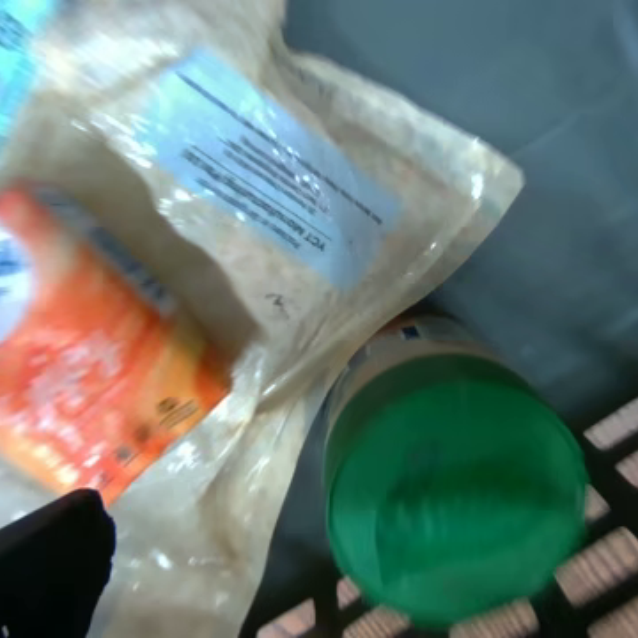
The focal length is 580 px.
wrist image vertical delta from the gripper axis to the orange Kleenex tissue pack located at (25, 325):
up: 0.7 centimetres
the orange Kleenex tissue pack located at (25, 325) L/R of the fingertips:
left
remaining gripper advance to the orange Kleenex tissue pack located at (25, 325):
5.9 centimetres
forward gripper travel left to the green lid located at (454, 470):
3.4 centimetres
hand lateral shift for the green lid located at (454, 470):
right: 1.6 centimetres
